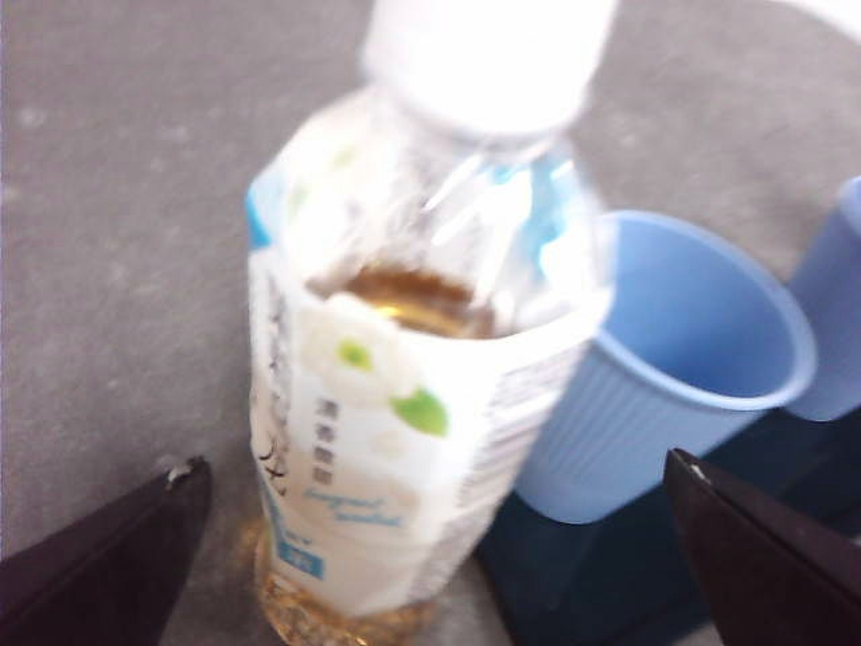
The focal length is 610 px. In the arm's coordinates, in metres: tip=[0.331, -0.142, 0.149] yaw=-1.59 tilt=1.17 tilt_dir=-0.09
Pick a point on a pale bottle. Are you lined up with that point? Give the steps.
Pale bottle: at (405, 446)
Spot straight below the gripper: (445, 470)
Gap right in the picture ≈ -0.010 m
Gap up in the picture ≈ -0.006 m, after correcting for the viewing angle (in raw pixels, the point is above the landing spot)
Picture right, in the arm's axes = (cos(yaw), sin(yaw)) = (cos(-1.59), sin(-1.59)) = (-0.019, -1.000)
Picture up, in the arm's axes = (-sin(yaw), cos(yaw)) = (1.000, -0.019)
Move = gap right * picture right + gap up * picture up = -0.010 * (-0.019, -1.000) + (-0.006) * (1.000, -0.019) = (-0.006, 0.010) m
Goal = tip + move = (0.331, -0.142) + (-0.006, 0.010) = (0.325, -0.132) m
Distance to move = sqrt((-0.006)^2 + 0.010^2) = 0.012 m
Lined up (within 0.02 m)? 0.012 < 0.02, so yes
